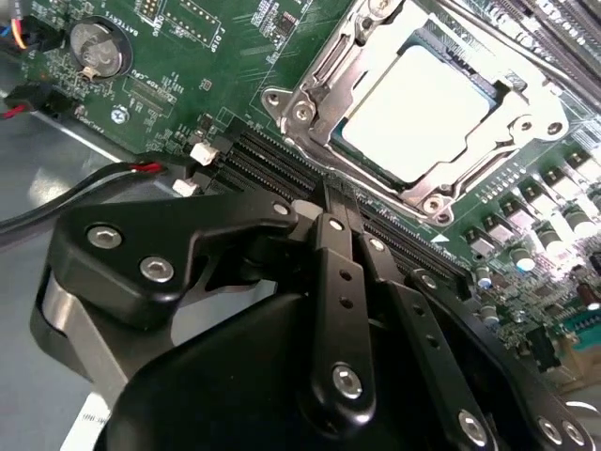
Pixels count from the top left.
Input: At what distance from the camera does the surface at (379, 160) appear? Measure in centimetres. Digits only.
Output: 15.0
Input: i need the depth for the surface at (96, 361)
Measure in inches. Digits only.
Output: 2.6
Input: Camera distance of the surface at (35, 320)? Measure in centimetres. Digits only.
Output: 7.8
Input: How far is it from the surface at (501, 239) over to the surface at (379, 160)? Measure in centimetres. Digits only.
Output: 7.0
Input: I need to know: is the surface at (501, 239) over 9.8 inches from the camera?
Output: No
